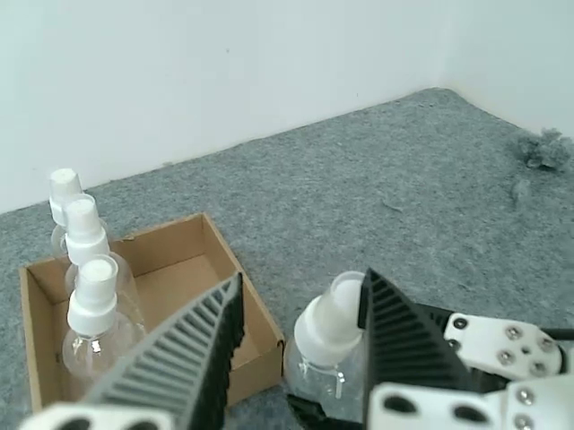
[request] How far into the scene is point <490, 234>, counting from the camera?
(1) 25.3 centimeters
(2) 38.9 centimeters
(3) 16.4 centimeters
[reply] (2) 38.9 centimeters
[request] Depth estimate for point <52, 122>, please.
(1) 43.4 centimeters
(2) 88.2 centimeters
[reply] (1) 43.4 centimeters
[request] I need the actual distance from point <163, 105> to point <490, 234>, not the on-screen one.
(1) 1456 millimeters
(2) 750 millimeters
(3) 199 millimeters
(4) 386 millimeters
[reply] (4) 386 millimeters
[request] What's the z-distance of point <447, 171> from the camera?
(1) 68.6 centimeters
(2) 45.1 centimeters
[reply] (2) 45.1 centimeters
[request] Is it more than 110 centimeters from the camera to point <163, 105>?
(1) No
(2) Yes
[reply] (1) No
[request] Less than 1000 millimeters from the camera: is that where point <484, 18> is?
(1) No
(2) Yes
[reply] (2) Yes
